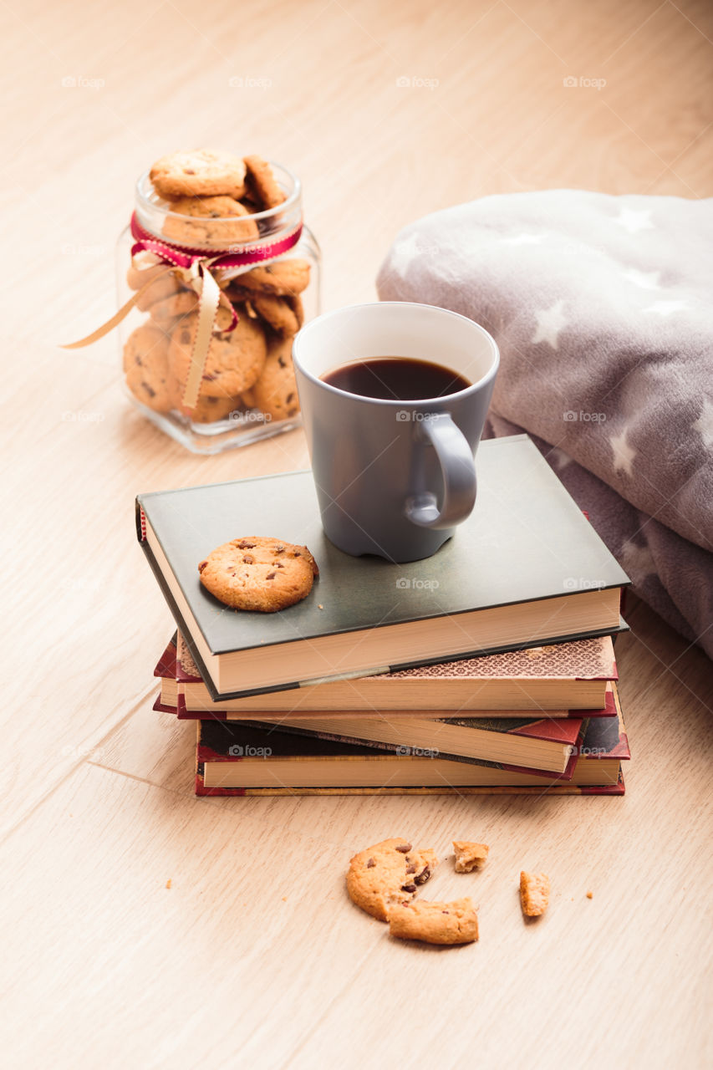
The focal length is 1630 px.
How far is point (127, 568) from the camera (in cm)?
79.2
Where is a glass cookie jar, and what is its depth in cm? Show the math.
Position in the image: (239, 339)
Edges: (209, 453), (220, 198)
Size in the image = √((220 − 209)² + (453 − 198)²) = 255 px
True size ≈ 13.6 cm
Depth = focal length × true size / size in the image = 1630 × 13.6 / 255 = 86.9 cm
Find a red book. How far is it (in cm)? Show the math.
Position in the image: (385, 771)
Edges: (196, 762), (620, 768)
Size in the image = √((620 − 196)² + (768 − 762)²) = 424 px
True size ≈ 17.8 cm
Depth = focal length × true size / size in the image = 1630 × 17.8 / 424 = 68.4 cm
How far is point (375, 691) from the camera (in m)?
0.66
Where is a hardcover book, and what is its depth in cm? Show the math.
Position in the image: (380, 598)
Edges: (162, 589), (620, 568)
Size in the image = √((620 − 162)² + (589 − 568)²) = 458 px
True size ≈ 19.0 cm
Depth = focal length × true size / size in the image = 1630 × 19.0 / 458 = 67.6 cm
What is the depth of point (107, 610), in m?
0.77
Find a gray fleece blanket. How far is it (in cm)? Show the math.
Position in the image: (595, 363)
Edges: (511, 196), (711, 655)
Size in the image = √((711 − 511)² + (655 − 196)²) = 501 px
True size ≈ 24.6 cm
Depth = focal length × true size / size in the image = 1630 × 24.6 / 501 = 80.0 cm
